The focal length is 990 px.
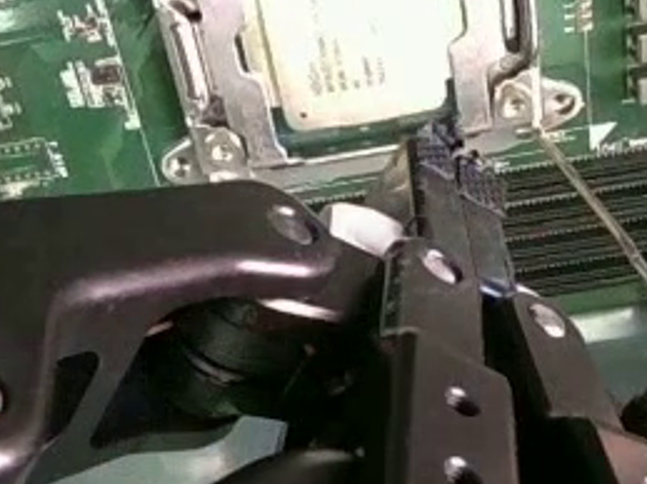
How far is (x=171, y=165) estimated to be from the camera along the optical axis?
0.807 ft

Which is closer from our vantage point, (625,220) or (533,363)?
(533,363)

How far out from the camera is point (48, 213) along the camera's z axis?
0.310 ft

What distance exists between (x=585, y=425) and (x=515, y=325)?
0.075 feet

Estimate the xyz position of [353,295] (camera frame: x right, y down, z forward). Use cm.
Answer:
(0.4, 0.6, 11.7)

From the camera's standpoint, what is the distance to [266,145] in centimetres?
23.5

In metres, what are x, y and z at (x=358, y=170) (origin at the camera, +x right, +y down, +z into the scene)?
(0.009, -0.018, 0.245)

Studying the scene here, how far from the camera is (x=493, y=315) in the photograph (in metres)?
0.13

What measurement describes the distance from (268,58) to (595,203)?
0.09 meters

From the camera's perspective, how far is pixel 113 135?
0.791 ft

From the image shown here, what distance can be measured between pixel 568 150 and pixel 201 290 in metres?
0.16

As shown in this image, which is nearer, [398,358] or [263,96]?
[398,358]

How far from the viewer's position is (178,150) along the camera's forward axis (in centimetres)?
24.3

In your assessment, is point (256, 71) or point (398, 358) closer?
point (398, 358)

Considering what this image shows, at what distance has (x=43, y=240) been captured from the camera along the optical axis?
0.09m

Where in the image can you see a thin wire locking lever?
(630, 245)

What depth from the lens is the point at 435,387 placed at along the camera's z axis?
0.306ft

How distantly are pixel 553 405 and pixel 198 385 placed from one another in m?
0.04
